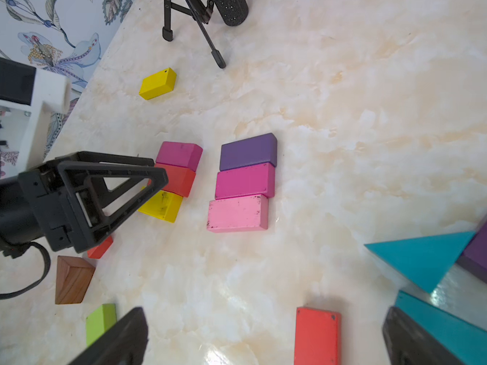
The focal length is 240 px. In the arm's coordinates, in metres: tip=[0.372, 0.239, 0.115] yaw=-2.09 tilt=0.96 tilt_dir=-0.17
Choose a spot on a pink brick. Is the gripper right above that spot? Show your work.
Pink brick: pixel (236, 215)
Where the gripper would land: (322, 315)
Gap right in the image ≈ -0.073 m
Gap up in the image ≈ 0.077 m
Image right, in the arm's axes = (cos(yaw), sin(yaw)) = (cos(-2.09), sin(-2.09)) = (-0.496, -0.868)
Image up, in the arm's axes = (-sin(yaw), cos(yaw)) = (0.868, -0.496)
Move = gap right × image right + gap up × image up = -0.073 × (-0.496, -0.868) + 0.077 × (0.868, -0.496) = (0.103, 0.025) m
New position = tip + move = (0.372, 0.239) + (0.103, 0.025) = (0.475, 0.264) m
Length of the move = √(0.103² + 0.025²) = 0.106 m
Lined up (within 0.02 m)? 0.106 ≥ 0.02, so no
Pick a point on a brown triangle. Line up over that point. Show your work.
Brown triangle: pixel (73, 284)
Where the gripper would land: (322, 315)
Gap right in the image ≈ -0.306 m
Gap up in the image ≈ 0.024 m
Image right, in the arm's axes = (cos(yaw), sin(yaw)) = (cos(-2.09), sin(-2.09)) = (-0.496, -0.868)
Image up, in the arm's axes = (-sin(yaw), cos(yaw)) = (0.868, -0.496)
Move = gap right × image right + gap up × image up = -0.306 × (-0.496, -0.868) + 0.024 × (0.868, -0.496) = (0.173, 0.254) m
New position = tip + move = (0.372, 0.239) + (0.173, 0.254) = (0.545, 0.493) m
Length of the move = √(0.173² + 0.254²) = 0.307 m
Already lined up (within 0.02 m)? 0.307 ≥ 0.02, so no
